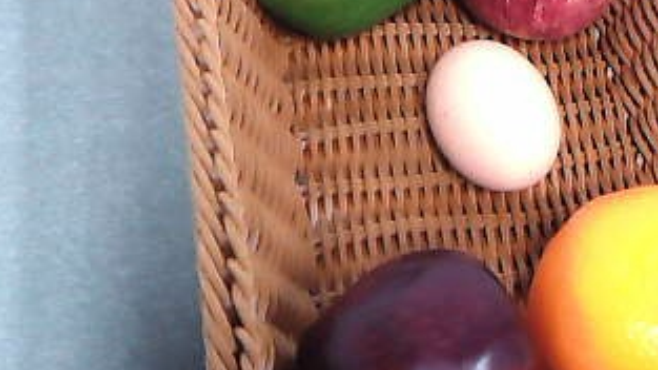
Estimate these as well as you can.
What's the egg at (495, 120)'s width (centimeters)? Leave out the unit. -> 5.4
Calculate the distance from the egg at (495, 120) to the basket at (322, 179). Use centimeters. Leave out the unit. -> 6.6
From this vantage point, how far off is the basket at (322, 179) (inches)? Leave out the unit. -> 13.3
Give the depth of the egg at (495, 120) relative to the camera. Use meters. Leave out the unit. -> 0.319
